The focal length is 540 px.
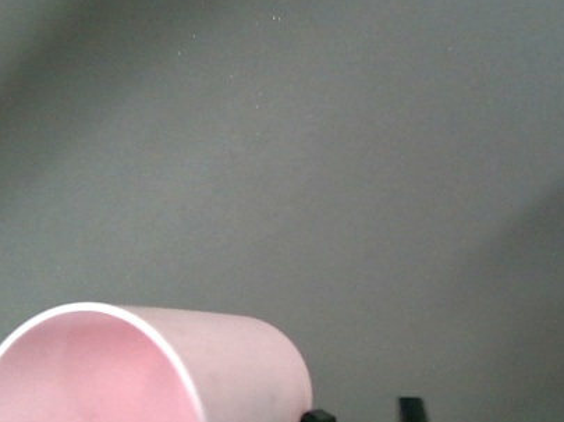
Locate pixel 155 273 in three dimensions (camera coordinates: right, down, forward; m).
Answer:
(-0.135, 0.069, 0.602)

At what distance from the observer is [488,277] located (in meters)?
0.489

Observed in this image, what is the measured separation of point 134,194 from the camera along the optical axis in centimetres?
59.3

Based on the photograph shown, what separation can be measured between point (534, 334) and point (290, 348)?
39.4 centimetres

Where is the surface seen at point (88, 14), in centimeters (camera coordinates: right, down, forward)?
(-19.0, -19.5, 57.5)

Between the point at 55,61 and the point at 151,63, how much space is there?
0.361 feet

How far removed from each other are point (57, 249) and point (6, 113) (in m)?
0.156

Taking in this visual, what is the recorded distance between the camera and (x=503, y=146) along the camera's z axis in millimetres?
467

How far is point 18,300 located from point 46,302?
38 millimetres

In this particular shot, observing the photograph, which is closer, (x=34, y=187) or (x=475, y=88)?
(x=475, y=88)

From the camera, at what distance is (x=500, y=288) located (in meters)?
0.486

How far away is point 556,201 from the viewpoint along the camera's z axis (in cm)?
45.9

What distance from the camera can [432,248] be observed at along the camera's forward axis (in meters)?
0.501

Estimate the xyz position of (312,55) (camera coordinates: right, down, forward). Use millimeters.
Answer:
(30, -144, 509)

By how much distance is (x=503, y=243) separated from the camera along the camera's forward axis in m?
0.479

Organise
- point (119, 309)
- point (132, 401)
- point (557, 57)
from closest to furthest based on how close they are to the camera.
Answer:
point (119, 309)
point (132, 401)
point (557, 57)

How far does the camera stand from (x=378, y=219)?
514mm

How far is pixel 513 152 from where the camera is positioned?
0.465 meters

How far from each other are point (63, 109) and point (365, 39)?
0.326m

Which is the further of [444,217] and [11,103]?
[11,103]

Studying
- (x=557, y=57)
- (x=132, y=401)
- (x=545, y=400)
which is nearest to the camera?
(x=132, y=401)

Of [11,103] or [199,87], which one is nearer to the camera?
[199,87]

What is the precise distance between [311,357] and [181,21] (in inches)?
14.10
